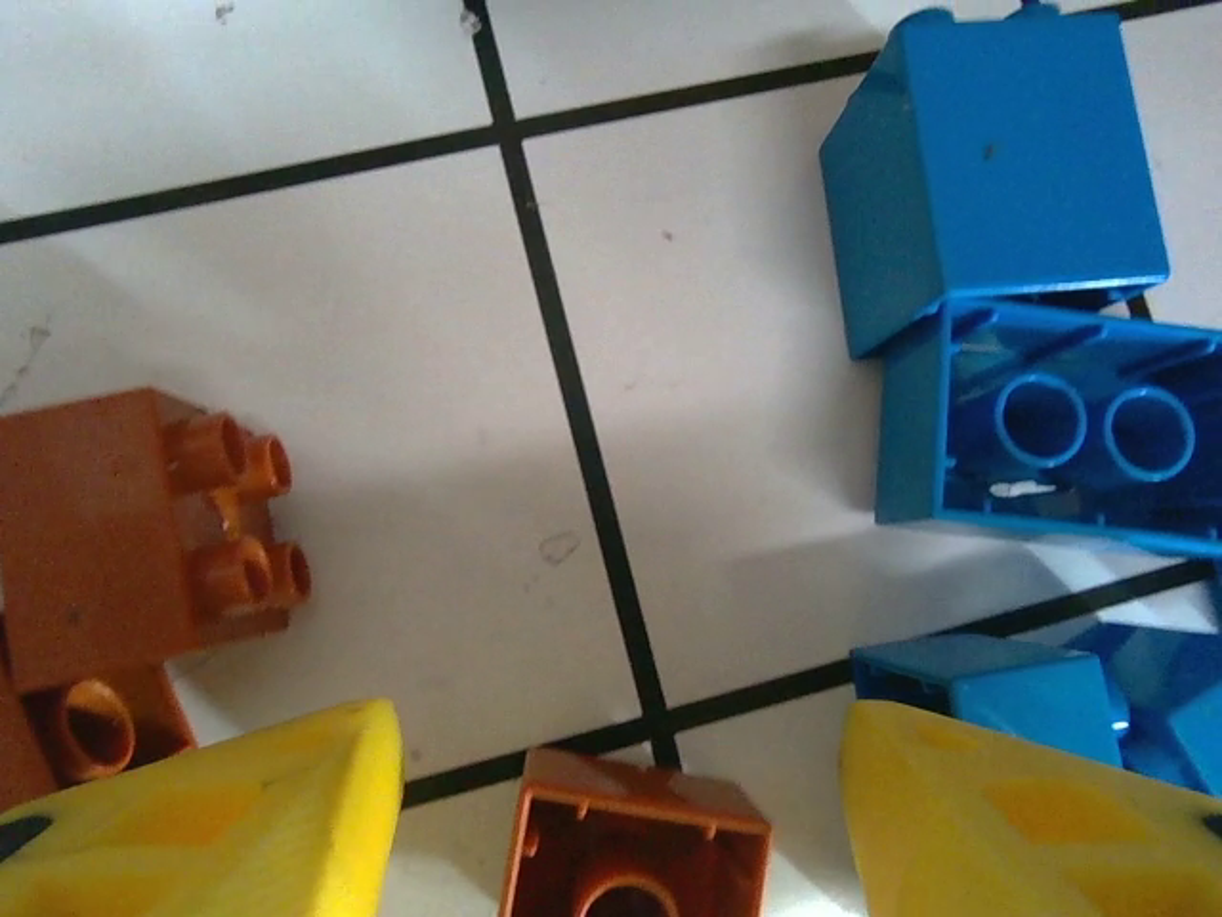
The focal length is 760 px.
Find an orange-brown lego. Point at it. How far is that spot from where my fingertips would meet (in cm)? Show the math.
Where the fingertips would meet: pixel (618, 738), depth ≈ 9.4 cm
Orange-brown lego: pixel (142, 554), depth ≈ 8.5 cm
Forward = object depth − fingertip depth = 8.5 − 9.4 = -0.9 cm
Right of the fingertips ≈ -5.4 cm
Down from the fingertips ≈ -2.4 cm
Total distance = √(forward² + right² + down²) = √((-0.9)² + (-5.4)² + (-2.4)²) = 6.0 cm
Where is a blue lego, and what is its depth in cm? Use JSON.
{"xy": [1037, 692], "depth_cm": 10.0}
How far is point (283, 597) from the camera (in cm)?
10.2
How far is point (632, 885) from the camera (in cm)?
9.0
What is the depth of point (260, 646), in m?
0.114
